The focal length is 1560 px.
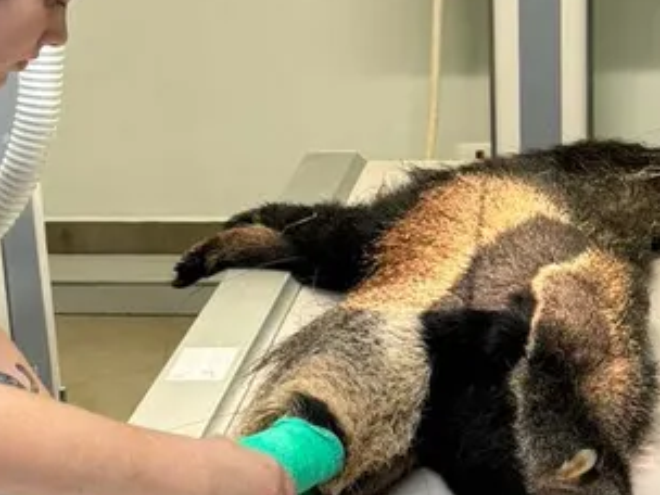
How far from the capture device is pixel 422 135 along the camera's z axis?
3.71 metres

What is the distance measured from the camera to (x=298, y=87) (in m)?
3.74

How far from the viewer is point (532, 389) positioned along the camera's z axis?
1.68 metres

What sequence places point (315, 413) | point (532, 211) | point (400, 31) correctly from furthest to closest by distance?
point (400, 31) > point (532, 211) > point (315, 413)

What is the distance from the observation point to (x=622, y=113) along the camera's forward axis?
3595 mm

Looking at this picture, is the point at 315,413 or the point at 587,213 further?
the point at 587,213

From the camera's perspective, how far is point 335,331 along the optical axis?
1769 mm

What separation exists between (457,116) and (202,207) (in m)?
0.69

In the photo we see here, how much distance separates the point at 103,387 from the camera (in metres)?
3.49

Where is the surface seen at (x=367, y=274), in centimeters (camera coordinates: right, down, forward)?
(5, 4, 209)

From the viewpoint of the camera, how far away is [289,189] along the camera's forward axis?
2.58 m

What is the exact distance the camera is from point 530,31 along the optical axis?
2.77 metres

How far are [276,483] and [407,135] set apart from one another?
7.92 feet

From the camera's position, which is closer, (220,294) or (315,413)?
(315,413)

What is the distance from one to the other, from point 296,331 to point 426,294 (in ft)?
0.58

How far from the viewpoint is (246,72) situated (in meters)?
3.75

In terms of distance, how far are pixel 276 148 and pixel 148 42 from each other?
405 mm

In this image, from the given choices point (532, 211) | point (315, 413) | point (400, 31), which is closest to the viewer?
point (315, 413)

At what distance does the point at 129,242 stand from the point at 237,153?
375 millimetres

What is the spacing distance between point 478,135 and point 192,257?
61.8 inches

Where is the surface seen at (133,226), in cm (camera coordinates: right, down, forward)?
(-50, -5, 392)

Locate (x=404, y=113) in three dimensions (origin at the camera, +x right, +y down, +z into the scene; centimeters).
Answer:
(18, -32, 369)

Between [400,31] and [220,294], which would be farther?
[400,31]
